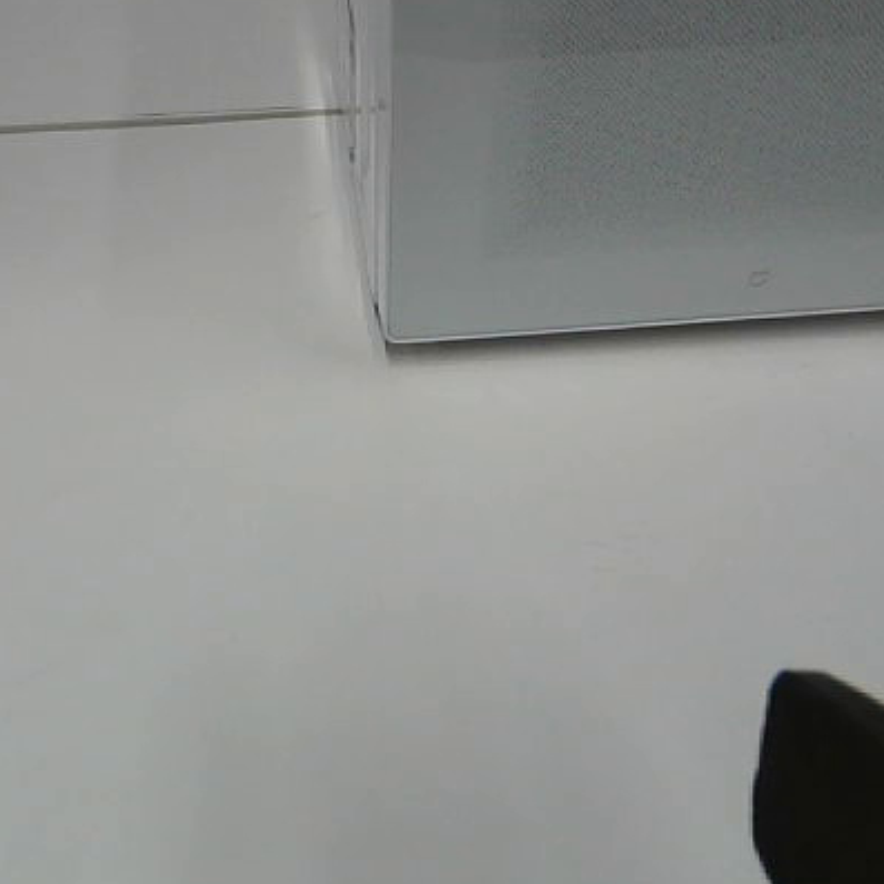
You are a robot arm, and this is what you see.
| the microwave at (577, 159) left-right relation to gripper | Right. |
| remaining end effector advance to the microwave | 35.5 cm. |
